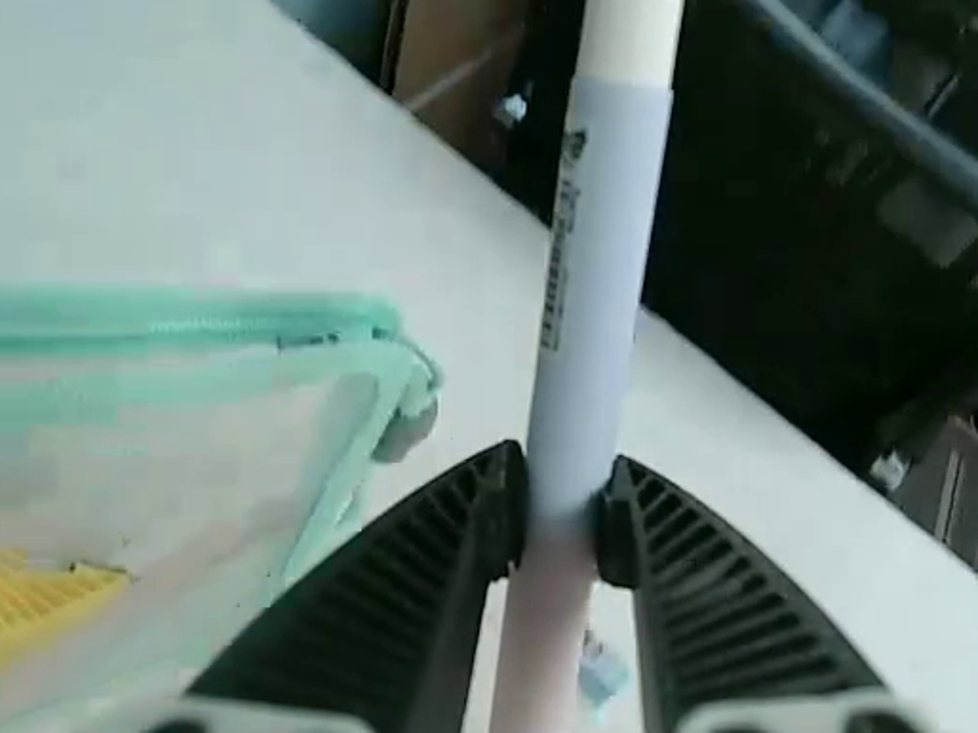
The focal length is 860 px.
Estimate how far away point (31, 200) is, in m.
0.427
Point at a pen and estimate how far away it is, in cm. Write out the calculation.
Position in the image: (577, 256)
Edges: (537, 362), (626, 376)
Size in pixels = √((626 − 537)² + (376 − 362)²) = 90 px
Actual size ≈ 1.3 cm
Depth = focal length × actual size / size in pixels = 860 × 1.3 / 90 = 12.4 cm
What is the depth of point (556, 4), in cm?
64.6
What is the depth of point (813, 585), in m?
0.493
